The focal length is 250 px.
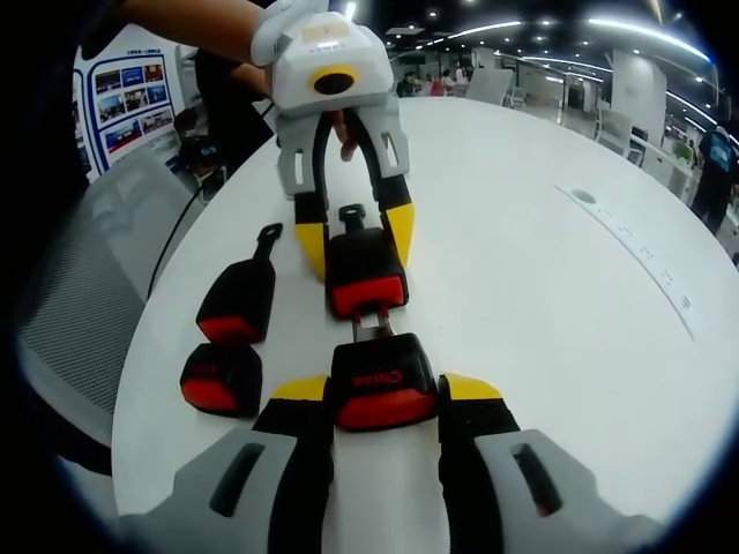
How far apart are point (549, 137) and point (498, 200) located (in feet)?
1.678

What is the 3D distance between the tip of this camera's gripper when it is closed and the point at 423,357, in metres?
0.029

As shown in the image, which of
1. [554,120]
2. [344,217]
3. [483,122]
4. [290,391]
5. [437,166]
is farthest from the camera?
[554,120]

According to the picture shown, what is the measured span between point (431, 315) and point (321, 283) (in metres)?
0.089

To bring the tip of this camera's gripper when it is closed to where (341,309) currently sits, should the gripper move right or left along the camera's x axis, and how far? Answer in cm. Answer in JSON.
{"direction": "left", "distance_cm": 2.6}

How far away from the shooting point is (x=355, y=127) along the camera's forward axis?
0.522 feet

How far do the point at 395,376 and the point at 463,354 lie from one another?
0.049 metres

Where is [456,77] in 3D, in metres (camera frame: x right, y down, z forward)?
(1.670, -4.069, 3.652)

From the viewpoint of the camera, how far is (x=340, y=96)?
11.1 cm

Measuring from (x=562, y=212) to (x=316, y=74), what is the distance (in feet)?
0.930

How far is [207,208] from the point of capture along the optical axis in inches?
14.85

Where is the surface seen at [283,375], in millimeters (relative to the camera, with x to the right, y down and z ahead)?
(-58, 64, 137)

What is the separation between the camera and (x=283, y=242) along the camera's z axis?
240mm

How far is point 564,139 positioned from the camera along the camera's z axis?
0.492 meters

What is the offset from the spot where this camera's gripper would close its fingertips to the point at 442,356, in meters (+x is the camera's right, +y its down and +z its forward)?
(0.035, -0.013, 0.009)

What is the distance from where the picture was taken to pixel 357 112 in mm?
147

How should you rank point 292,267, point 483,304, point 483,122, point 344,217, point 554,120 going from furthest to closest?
point 554,120
point 483,122
point 344,217
point 292,267
point 483,304

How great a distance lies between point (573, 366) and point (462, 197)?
0.689 ft

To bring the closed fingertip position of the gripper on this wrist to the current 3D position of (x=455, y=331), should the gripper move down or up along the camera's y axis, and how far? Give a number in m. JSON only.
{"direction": "up", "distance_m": 0.025}

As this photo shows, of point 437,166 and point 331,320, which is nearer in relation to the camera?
point 331,320

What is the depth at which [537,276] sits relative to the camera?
0.537 feet

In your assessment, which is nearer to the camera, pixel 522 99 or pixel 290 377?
pixel 290 377

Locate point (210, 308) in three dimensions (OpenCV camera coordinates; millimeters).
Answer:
(-115, 24, 140)

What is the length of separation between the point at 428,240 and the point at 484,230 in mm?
57

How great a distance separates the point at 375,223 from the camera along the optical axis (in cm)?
24.0

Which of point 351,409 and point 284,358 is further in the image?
point 284,358

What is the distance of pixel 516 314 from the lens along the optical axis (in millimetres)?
145
